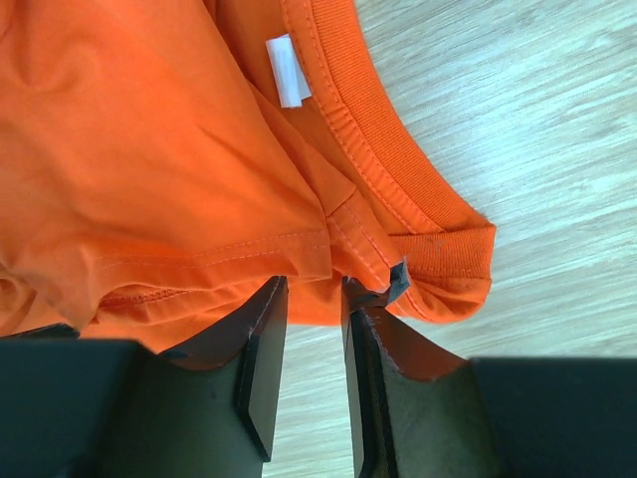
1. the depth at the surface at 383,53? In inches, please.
6.1
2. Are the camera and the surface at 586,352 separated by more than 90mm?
yes
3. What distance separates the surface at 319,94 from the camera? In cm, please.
16.2
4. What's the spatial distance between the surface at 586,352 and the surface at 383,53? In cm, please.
17.9
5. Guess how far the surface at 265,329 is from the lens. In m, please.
0.091
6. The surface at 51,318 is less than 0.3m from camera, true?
yes
